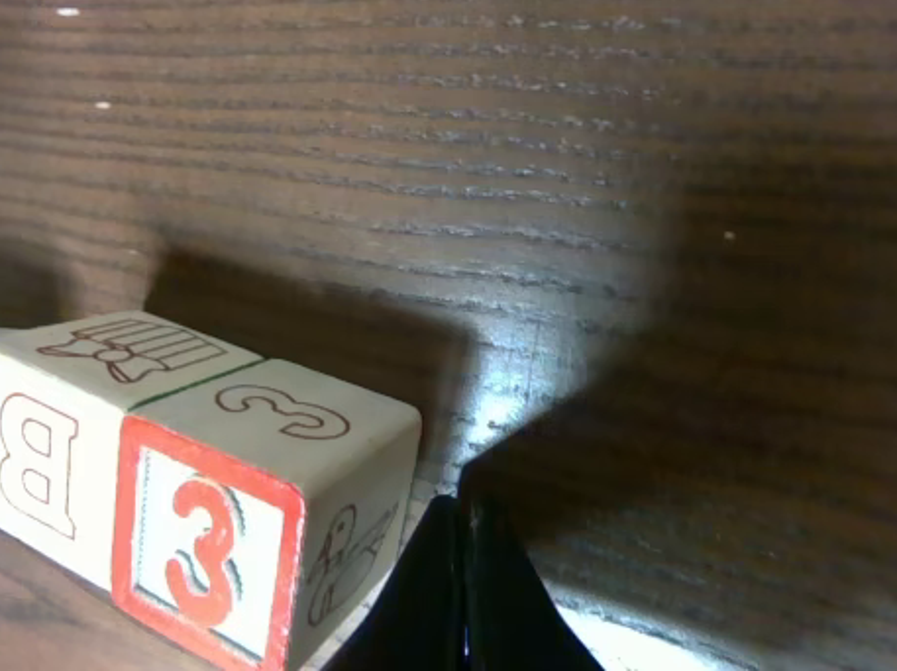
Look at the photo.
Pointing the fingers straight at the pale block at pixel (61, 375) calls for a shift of 5 centimeters left and 3 centimeters up.
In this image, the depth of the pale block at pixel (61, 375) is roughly 8 centimeters.
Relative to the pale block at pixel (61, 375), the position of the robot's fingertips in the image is lower.
